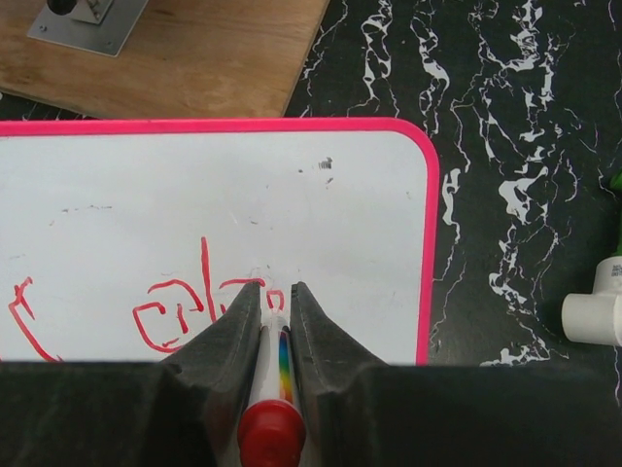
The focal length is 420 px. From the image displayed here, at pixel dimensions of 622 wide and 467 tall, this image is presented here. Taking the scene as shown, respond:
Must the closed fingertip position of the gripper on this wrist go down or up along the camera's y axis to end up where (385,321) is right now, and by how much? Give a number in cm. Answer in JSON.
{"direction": "down", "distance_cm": 2.1}

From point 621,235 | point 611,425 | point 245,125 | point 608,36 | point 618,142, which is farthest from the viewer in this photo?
point 608,36

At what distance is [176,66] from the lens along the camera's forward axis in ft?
1.26

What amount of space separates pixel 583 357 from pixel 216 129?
1.010 feet

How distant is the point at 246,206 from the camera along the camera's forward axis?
0.571ft

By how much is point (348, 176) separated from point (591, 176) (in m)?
0.29

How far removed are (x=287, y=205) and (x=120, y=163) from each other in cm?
6.9

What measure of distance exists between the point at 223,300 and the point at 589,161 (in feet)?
1.13

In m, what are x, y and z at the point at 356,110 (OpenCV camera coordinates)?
(0.040, -0.111, 0.385)

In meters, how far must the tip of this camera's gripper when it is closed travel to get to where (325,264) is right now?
0.04

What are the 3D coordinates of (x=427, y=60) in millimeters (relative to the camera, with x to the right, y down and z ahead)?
(108, -163, 406)

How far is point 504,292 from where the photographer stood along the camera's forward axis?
1.087 ft

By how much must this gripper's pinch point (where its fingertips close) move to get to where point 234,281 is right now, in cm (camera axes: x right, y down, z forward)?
(-1.4, 0.2, 3.2)

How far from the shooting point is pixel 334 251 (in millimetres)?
184

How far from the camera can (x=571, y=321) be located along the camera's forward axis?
11.86 inches

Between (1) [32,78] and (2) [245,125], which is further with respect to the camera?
(1) [32,78]

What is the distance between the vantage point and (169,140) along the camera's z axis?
0.535ft

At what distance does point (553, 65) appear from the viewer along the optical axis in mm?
406

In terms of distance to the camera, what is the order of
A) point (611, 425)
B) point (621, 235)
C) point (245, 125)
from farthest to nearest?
point (621, 235) → point (245, 125) → point (611, 425)

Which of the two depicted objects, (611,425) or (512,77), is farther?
(512,77)

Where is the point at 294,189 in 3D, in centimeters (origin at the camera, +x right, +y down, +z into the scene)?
(-0.7, -1.8, 17.6)

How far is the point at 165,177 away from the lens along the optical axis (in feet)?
0.54

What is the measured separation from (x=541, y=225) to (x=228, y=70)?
0.982 feet

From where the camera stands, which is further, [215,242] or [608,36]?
[608,36]

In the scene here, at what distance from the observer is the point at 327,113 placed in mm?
384

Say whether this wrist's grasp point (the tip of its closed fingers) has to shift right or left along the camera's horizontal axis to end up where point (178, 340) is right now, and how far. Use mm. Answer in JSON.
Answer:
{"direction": "left", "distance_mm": 40}

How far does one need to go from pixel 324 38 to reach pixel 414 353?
0.33 metres
